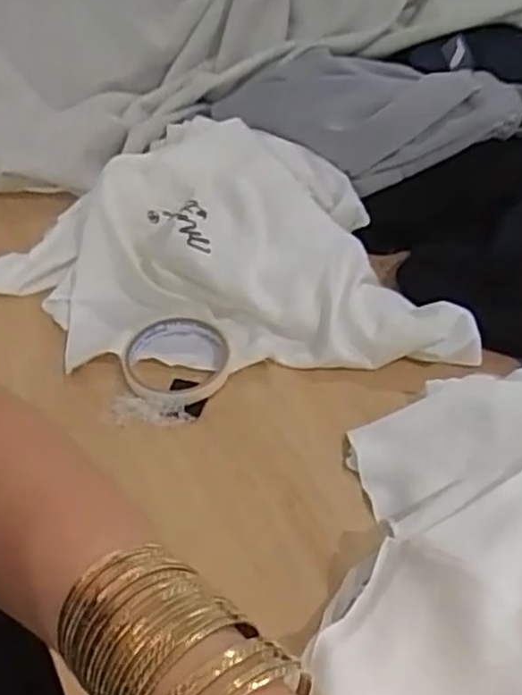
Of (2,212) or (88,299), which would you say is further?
(2,212)

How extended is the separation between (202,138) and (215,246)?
147 mm

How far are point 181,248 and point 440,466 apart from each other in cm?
27.3

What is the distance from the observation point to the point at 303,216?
0.649 meters

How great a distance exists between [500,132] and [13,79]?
1.644 feet

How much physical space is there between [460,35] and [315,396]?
404 mm

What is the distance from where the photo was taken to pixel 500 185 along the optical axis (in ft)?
2.109

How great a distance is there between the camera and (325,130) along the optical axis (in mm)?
674

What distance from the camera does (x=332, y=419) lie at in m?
0.559

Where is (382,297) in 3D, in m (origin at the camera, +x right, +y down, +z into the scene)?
(0.103, -0.041, 0.615)

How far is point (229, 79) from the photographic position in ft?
2.491

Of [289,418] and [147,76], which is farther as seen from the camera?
[147,76]

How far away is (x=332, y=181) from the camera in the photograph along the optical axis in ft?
2.248

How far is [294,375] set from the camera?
0.590 metres

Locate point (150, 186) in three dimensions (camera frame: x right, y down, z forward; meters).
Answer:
(-0.098, -0.141, 0.651)

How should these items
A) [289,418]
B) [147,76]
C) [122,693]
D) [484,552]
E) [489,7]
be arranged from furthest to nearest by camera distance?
[147,76] > [489,7] > [289,418] > [484,552] > [122,693]

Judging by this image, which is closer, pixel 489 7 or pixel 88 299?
pixel 88 299

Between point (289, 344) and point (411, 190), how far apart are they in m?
0.196

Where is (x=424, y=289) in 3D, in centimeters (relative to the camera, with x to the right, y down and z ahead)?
(14.4, -5.0, 64.1)

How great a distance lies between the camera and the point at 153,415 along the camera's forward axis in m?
0.548

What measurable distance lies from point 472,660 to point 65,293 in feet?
1.495

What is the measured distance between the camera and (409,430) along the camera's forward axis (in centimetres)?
51.8

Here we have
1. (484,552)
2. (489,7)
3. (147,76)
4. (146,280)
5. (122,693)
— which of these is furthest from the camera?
(147,76)
